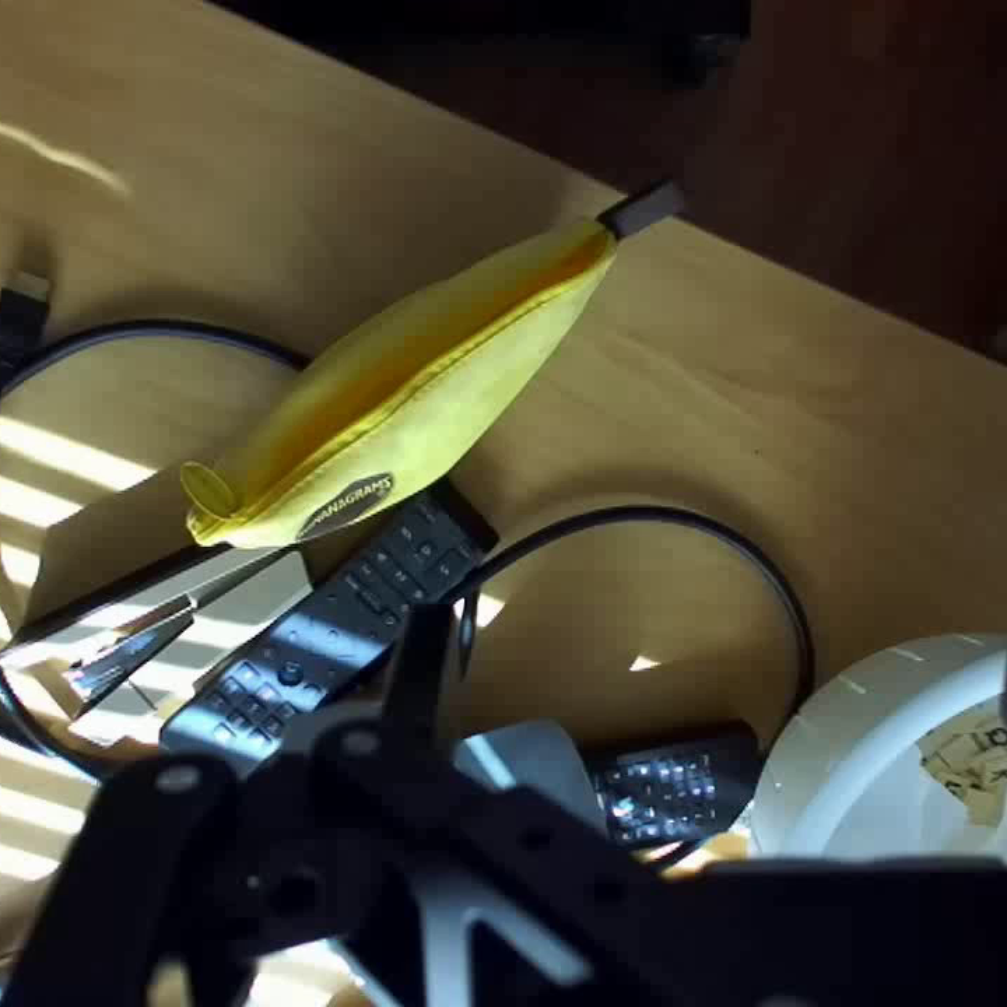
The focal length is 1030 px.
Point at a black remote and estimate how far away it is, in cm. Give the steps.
Location: (318, 648)
Endpoints: (298, 604), (360, 676)
Apparent span = √((360 - 298)² + (676 - 604)²) = 95 px
Physical span ≈ 4.5 cm
Depth = focal length · physical span / apparent span = 1030 · 4.5 / 95 = 48.8 cm
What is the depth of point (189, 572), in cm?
44.9
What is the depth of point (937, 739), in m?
0.431
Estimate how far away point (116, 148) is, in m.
0.443
